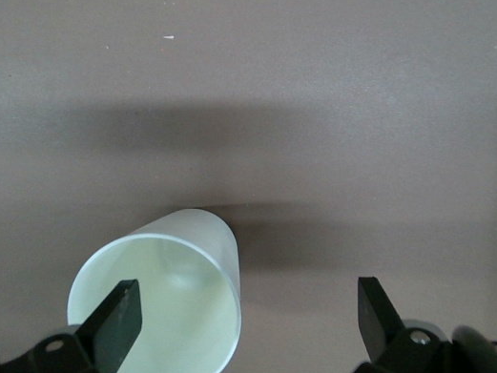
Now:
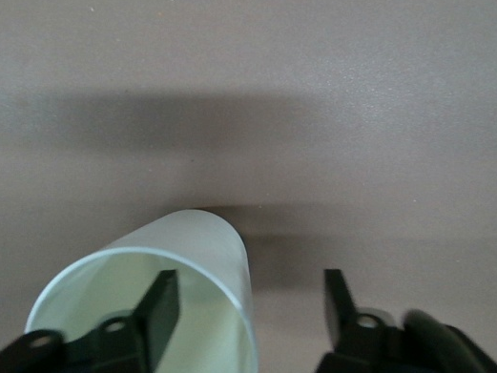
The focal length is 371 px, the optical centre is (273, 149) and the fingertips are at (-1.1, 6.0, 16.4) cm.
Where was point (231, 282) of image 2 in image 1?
[225, 266]
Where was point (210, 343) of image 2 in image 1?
[207, 316]
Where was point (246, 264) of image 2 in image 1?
[236, 254]
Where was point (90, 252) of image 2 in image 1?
[112, 239]
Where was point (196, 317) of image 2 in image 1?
[199, 294]
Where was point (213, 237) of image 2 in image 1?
[208, 227]
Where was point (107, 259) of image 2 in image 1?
[127, 244]
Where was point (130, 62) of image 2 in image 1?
[138, 89]
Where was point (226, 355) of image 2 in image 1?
[222, 326]
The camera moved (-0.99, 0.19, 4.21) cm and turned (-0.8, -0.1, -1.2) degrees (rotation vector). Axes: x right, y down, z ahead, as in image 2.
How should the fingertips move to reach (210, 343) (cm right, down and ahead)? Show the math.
In image 1: (207, 316)
Lens distortion: small
Without the rotation = (207, 316) rotated by (0.8, 0.1, 1.2) degrees = (205, 308)
Parallax in y = 308 - 343 = -35 px
Pixels from centre = 308 - 149 = 159 px
Depth = (focal length × move down - pixels from centre × move ahead) / parallax = (371 × 0.19 - 159 × 4.21) / (-35) = (70.49 - 669.39) / (-35) = -598.9 / (-35) = 17.1 cm
Right of the camera ≈ -2.9 cm
Down from the camera ≈ 9.1 cm
From the fingertips = (right, down, depth) - fingertips = (-2.9, 9.1, 17.1) - (-1.1, 6.0, 16.4) = (-1.8, 3.1, 0.7) cm
Between the fingers? no
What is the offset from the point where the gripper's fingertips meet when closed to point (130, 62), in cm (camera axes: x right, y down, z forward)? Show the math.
In image 1: (138, 89)
Lens distortion: small
Without the rotation = (138, 89) rotated by (0.8, 0.1, 1.2) degrees = (140, 81)
Parallax in y = 81 - 62 = 19 px
Pixels from centre = 81 - 149 = -68 px
Depth = (focal length × move down - pixels from centre × move ahead) / parallax = (371 × 0.19 - (-68) × 4.21) / 19 = (70.49 - (-286.28)) / 19 = 356.77 / 19 = 18.8 cm
Right of the camera = (x - centre x) × depth / focal length = (130 - 273) × 18.8 / 371 = -7.2 cm
Down from the camera = (y - centre y) × depth / focal length = (62 - 149) × 18.8 / 371 = -4.4 cm
From the fingertips = (right, down, depth) - fingertips = (-7.2, -4.4, 18.8) - (-1.1, 6.0, 16.4) = (-6.1, -10.4, 2.4) cm
Between the fingers? no
